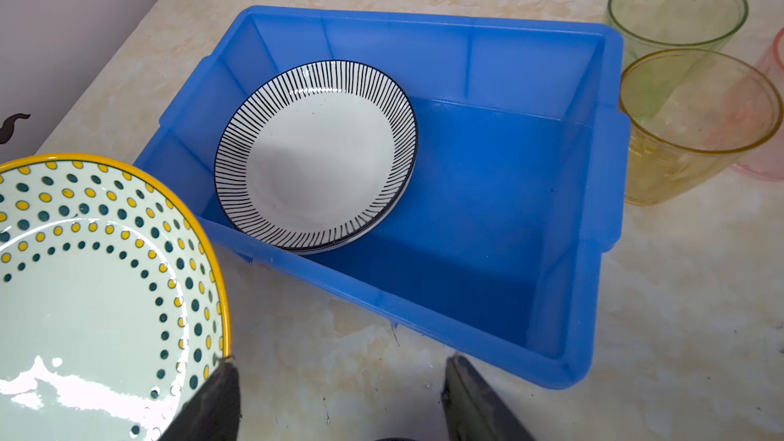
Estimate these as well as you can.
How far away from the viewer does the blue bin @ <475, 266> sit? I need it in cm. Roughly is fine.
Maybe 29 cm.
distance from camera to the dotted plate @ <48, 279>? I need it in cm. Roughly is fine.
Looks like 21 cm.
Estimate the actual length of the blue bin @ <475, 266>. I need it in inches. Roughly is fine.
Best guess, 15 in.
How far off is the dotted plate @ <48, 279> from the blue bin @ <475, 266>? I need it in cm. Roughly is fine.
Looks like 30 cm.
